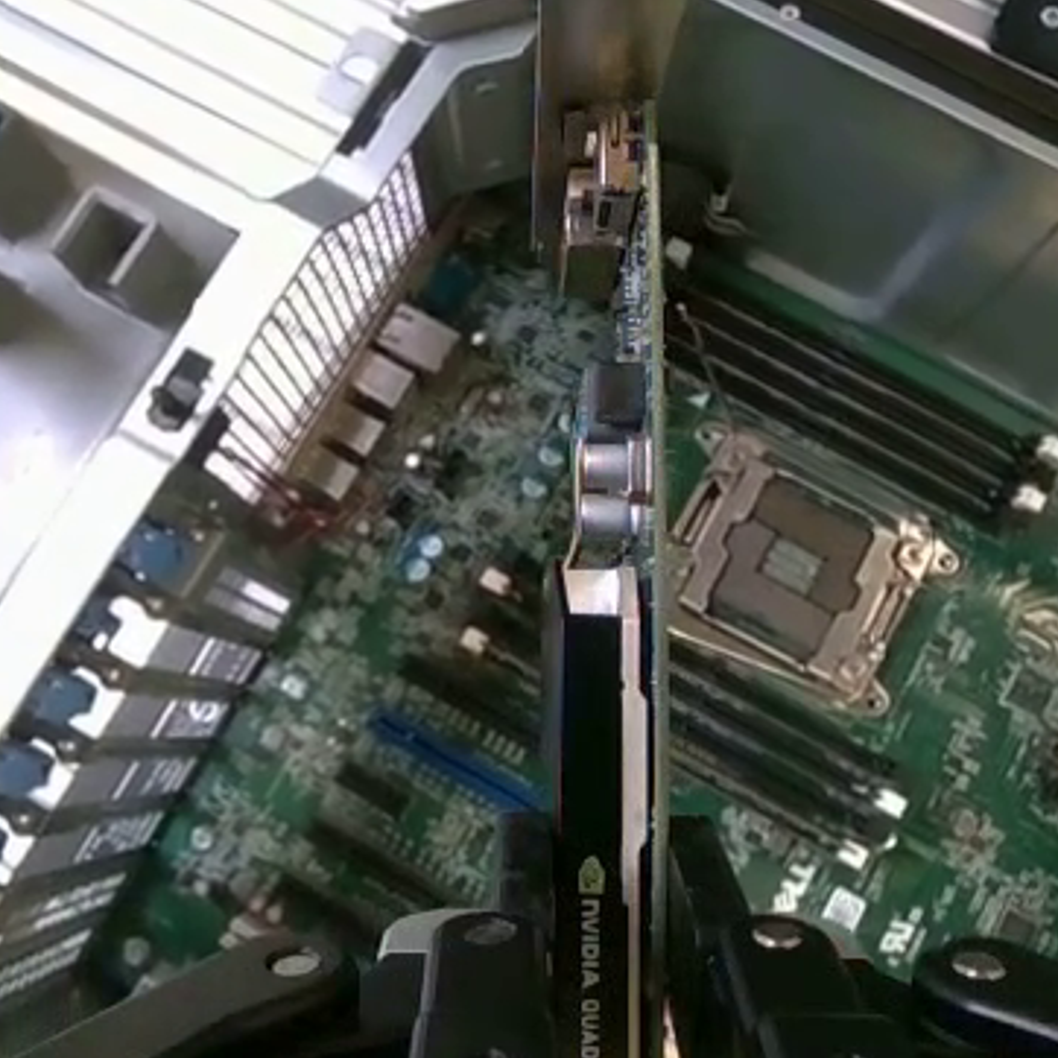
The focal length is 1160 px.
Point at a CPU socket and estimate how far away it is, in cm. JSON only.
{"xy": [799, 585], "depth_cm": 39.9}
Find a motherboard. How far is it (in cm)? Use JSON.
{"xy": [948, 618], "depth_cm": 39.8}
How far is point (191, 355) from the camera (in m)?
0.26
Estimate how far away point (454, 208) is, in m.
0.41
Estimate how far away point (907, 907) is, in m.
0.38
